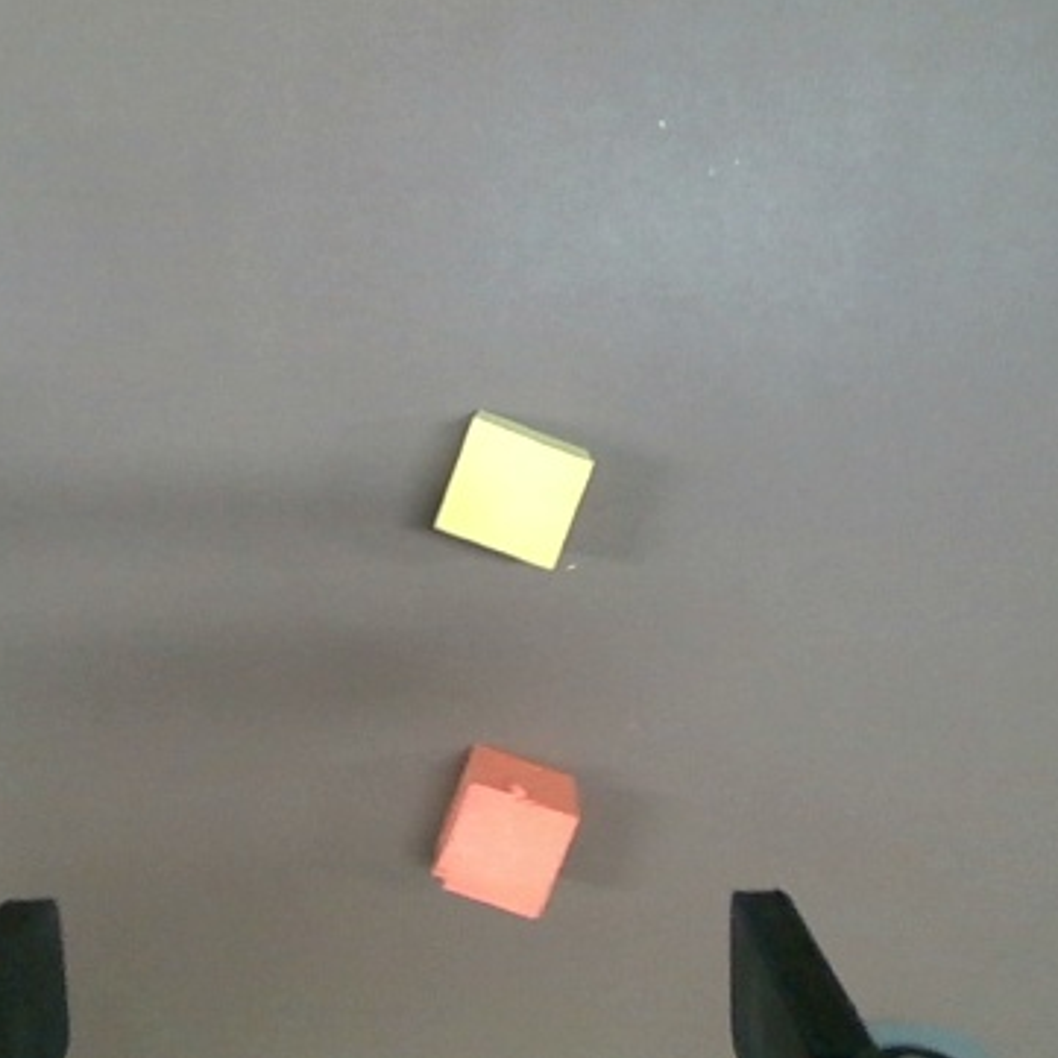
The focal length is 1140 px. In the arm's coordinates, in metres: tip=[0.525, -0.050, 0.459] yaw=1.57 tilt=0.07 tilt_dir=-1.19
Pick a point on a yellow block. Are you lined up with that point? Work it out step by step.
Yellow block: pixel (517, 485)
Spot straight below the gripper: (496, 503)
Error right in the picture: about 0.010 m
Error up in the picture: about 0.009 m
Picture right, in the arm's axes = (cos(yaw), sin(yaw)) = (cos(1.57), sin(1.57)) = (0.001, 1.000)
Picture up, in the arm's axes = (-sin(yaw), cos(yaw)) = (-1.000, 0.001)
Move = error right * picture right + error up * picture up = 0.010 * (0.001, 1.000) + 0.009 * (-1.000, 0.001) = (-0.009, 0.010) m
Goal = tip + move = (0.525, -0.050) + (-0.009, 0.010) = (0.516, -0.040) m
Length of the move = sqrt((-0.009)^2 + 0.010^2) = 0.013 m
Lined up (within 0.02 m)? 0.013 < 0.02, so yes
